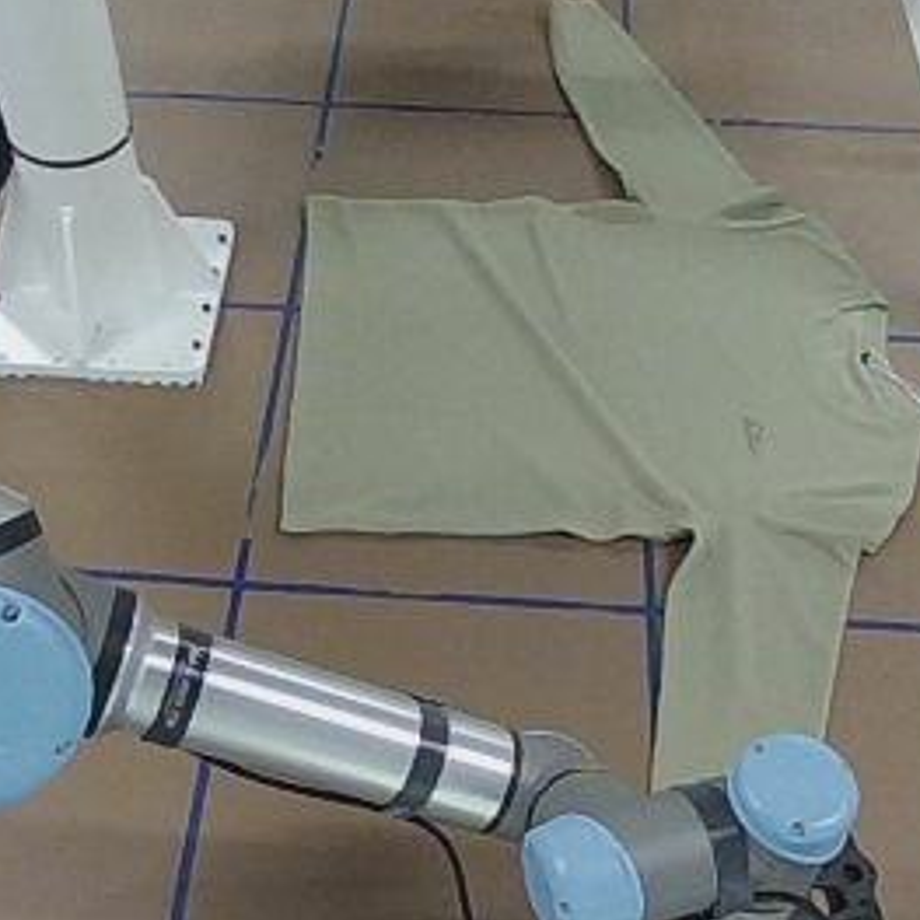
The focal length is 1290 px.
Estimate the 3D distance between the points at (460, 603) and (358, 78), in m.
0.888
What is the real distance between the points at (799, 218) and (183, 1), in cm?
94.0
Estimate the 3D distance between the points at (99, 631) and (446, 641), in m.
0.506
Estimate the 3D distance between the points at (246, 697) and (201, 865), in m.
0.338
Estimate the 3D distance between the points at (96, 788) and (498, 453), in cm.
53.7
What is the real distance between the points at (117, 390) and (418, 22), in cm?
80.6
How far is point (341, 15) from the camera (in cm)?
183.8
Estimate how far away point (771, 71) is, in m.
1.766
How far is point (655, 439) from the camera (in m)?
1.360
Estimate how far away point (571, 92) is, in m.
1.720
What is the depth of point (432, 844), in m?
1.091
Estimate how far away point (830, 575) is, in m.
1.258
